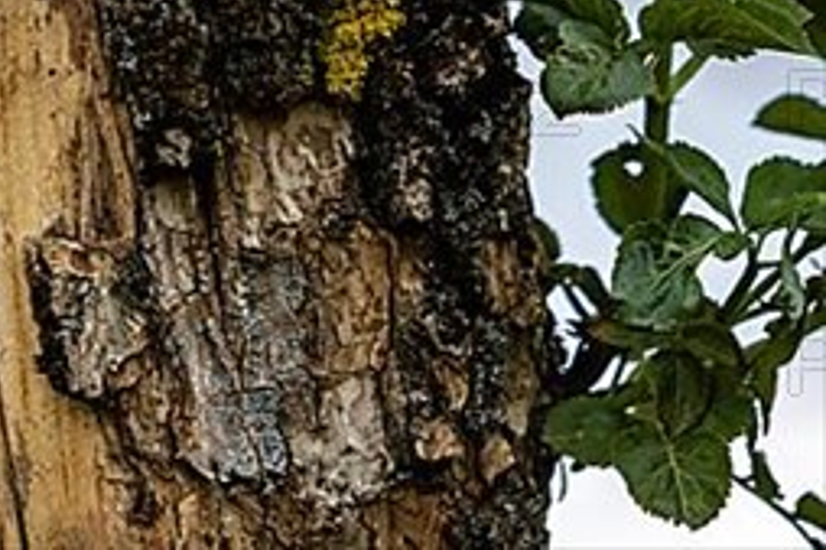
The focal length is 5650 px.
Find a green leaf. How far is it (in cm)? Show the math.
Location: (730, 21)
Opposite edges: (642, 17), (808, 21)
Size in the image = sqrt((808 - 642)**2 + (21 - 17)**2) = 166 px
True size ~ 4.4 cm
Depth = focal length * true size / size in the image = 5650 * 4.4 / 166 = 149.8 cm
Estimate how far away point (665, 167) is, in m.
1.518
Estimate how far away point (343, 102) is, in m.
1.494
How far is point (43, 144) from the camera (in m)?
1.497
